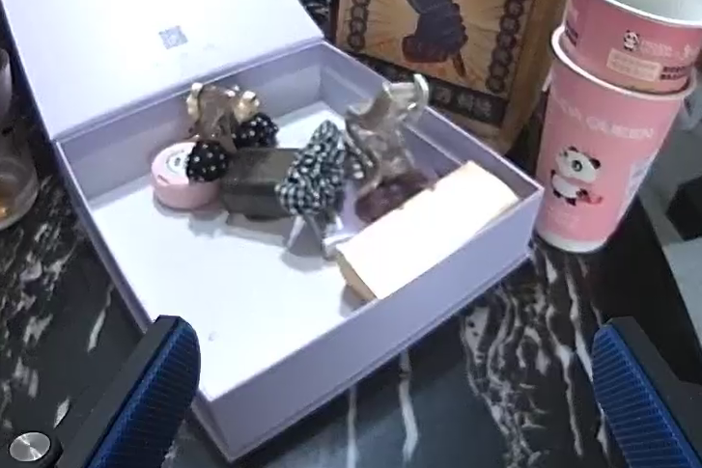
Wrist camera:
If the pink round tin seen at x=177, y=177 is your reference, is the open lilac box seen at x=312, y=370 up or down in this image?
Down

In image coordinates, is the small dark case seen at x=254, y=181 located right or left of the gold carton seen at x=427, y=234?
Left

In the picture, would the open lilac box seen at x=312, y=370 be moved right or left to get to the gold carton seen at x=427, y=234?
Right

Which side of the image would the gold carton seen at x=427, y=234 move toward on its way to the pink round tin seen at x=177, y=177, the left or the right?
Left

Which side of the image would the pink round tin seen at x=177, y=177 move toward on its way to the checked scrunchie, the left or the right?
Right

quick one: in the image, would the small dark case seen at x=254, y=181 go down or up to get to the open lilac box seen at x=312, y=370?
Down

